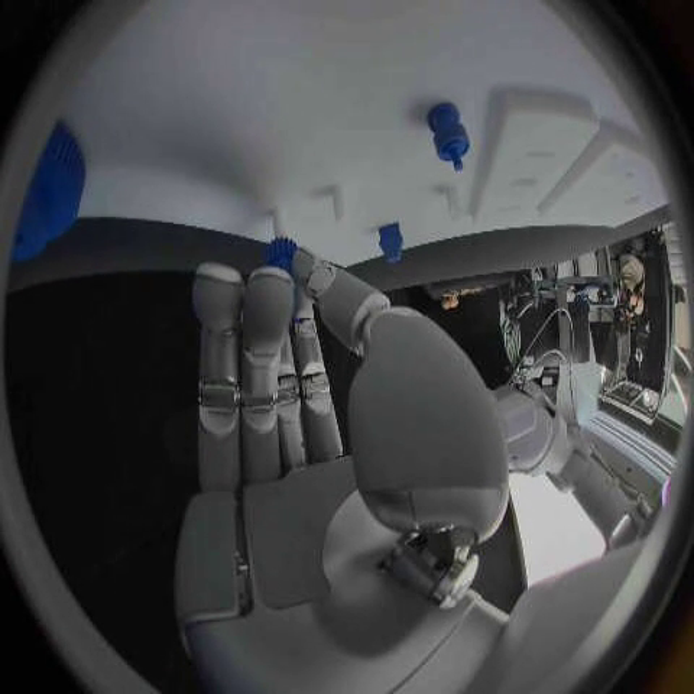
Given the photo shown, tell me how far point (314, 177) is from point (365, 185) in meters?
0.031

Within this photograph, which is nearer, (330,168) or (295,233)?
(330,168)

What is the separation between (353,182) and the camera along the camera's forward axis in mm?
97

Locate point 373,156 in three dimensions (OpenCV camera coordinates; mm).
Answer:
(16, -74, 78)

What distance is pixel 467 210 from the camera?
0.126 metres

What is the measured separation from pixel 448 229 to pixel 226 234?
0.203m

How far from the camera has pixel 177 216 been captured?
0.080 metres

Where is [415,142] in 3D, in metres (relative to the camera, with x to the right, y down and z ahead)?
(0.035, -0.076, 0.068)

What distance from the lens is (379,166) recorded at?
3.34 inches

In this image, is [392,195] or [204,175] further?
[392,195]

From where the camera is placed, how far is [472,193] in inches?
4.03

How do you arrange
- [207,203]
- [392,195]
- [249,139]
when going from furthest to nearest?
[392,195] > [207,203] > [249,139]

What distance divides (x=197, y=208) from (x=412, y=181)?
0.126m

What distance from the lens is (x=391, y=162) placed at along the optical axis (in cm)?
8.2

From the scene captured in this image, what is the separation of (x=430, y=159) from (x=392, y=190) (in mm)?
31

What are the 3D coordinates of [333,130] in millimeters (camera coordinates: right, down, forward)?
(-3, -70, 61)

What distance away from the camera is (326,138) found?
0.064 meters

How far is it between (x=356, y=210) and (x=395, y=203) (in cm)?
2.8

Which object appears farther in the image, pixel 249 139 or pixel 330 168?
pixel 330 168

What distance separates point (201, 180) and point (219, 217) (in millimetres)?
35

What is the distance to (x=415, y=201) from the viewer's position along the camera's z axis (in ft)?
0.391

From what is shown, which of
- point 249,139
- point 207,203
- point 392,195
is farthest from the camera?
point 392,195

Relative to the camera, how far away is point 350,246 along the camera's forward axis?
196mm
